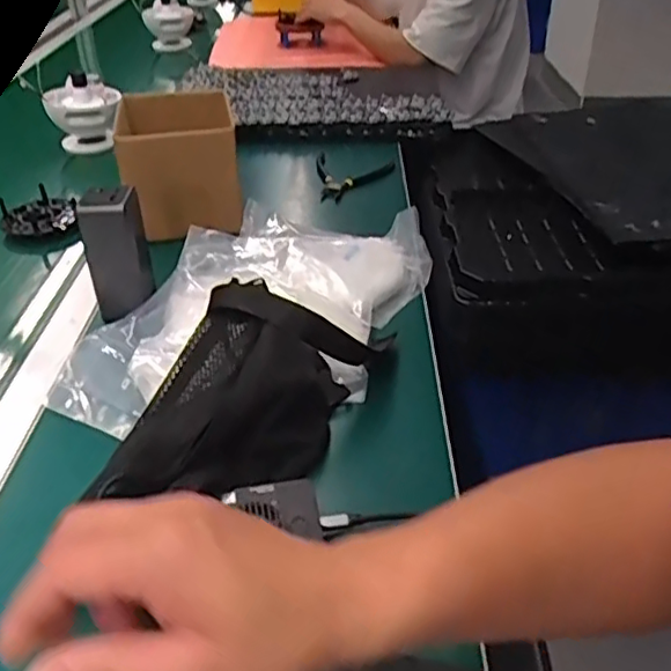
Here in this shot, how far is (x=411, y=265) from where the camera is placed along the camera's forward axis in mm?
744

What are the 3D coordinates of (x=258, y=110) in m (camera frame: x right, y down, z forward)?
(-0.116, -0.340, 1.049)

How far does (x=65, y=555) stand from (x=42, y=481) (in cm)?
28.9

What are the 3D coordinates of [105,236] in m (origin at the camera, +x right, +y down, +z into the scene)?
(-0.208, -0.089, 0.628)

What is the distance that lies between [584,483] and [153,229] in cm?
58.4

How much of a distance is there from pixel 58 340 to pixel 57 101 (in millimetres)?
505

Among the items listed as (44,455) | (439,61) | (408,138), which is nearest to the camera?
(44,455)

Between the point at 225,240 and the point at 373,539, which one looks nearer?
the point at 373,539

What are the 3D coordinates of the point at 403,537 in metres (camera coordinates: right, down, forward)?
(0.031, 0.092, 0.315)

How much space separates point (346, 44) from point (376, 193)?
0.520 meters

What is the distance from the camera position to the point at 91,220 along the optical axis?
620 millimetres

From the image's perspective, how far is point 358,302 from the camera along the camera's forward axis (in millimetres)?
670

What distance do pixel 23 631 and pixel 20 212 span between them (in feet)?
2.290

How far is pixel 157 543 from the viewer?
260mm

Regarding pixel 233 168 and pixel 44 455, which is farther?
pixel 233 168

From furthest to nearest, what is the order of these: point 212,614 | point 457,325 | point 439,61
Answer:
point 439,61 → point 457,325 → point 212,614

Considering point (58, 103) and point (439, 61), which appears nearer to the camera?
point (58, 103)

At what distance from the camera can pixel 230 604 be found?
10.10 inches

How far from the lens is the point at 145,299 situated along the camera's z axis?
692mm

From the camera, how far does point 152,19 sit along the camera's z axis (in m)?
1.419

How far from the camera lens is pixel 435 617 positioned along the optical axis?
0.967 ft

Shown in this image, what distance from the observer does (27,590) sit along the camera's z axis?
0.871 feet

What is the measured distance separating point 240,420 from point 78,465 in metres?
0.140
